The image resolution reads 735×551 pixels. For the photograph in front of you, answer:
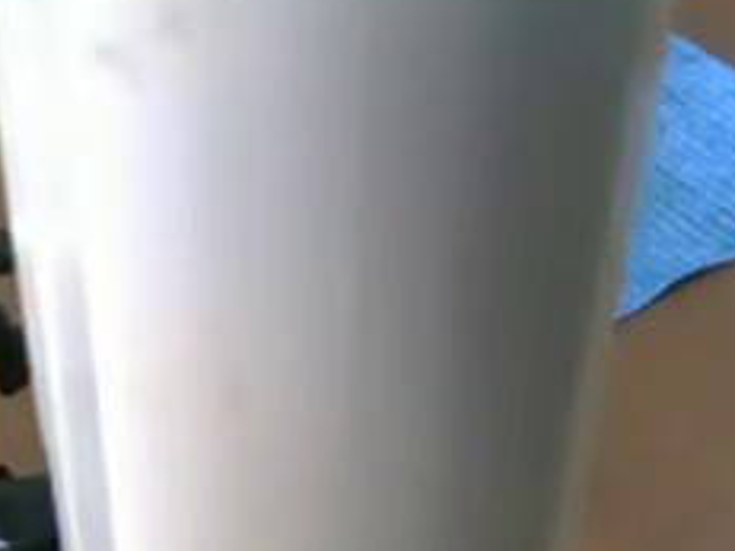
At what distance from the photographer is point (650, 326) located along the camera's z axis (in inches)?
19.36

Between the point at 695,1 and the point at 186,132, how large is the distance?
683mm

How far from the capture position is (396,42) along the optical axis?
0.138ft

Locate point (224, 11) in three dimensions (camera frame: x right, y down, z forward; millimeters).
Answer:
(-6, -10, 42)

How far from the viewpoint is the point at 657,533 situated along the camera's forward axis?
41.1cm

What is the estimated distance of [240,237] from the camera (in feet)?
0.146

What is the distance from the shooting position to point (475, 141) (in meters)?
0.044

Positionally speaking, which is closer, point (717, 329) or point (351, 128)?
point (351, 128)

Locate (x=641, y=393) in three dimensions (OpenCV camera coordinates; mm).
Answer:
(119, 52, 464)

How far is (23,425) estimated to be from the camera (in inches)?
22.11

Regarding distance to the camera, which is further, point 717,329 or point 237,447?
point 717,329

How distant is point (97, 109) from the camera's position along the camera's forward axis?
0.045 m

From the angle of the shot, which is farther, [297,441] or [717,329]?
[717,329]

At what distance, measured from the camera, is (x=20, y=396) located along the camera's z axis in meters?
0.579

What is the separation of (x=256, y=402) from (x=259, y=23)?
0.016 metres

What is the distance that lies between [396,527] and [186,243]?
0.056ft

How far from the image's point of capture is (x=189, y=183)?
0.044 m

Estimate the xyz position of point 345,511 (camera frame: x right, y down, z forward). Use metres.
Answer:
(-0.001, 0.011, 0.049)
